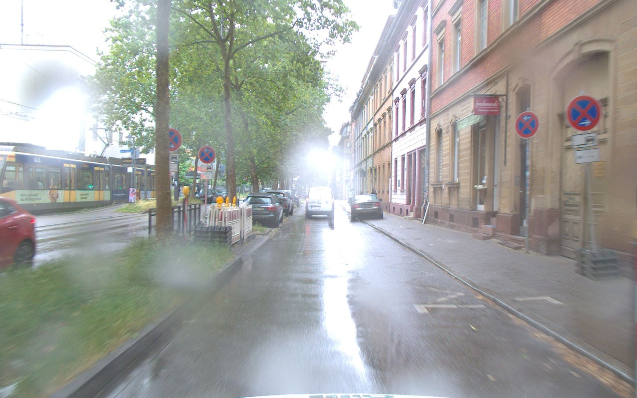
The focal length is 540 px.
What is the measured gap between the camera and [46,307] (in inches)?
230

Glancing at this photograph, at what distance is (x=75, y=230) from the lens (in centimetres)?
1912

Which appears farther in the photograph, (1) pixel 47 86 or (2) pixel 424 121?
(1) pixel 47 86

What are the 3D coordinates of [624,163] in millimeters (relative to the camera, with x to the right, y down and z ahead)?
(5045, -526, 8970)

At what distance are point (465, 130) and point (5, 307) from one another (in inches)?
632

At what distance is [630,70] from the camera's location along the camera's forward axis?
8900 mm

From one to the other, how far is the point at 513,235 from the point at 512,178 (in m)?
2.06

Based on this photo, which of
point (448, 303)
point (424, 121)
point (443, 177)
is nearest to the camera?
point (448, 303)

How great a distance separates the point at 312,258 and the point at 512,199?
5.63m

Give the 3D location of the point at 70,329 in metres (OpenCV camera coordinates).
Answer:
(-2.57, 1.30, 5.45)

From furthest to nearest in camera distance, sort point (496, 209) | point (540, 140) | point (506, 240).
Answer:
1. point (496, 209)
2. point (506, 240)
3. point (540, 140)

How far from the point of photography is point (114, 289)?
676cm

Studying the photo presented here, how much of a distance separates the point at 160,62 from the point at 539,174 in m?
8.62

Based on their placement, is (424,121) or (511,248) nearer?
(511,248)

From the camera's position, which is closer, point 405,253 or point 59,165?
point 405,253

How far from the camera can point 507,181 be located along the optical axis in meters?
14.7

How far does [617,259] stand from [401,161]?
24205 mm

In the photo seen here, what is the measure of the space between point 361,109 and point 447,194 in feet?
143

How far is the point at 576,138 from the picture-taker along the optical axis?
904cm

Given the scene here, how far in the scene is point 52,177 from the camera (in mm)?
28969

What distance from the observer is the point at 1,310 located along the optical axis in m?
4.82

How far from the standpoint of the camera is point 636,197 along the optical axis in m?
8.70

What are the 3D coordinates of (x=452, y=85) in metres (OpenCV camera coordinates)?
(4.98, -4.05, 20.73)
